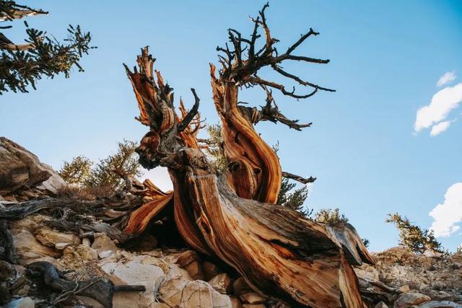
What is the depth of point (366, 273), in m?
3.589
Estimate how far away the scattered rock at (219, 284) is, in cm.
251.7
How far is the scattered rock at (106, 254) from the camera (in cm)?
251.6
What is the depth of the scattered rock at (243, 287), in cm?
258.0
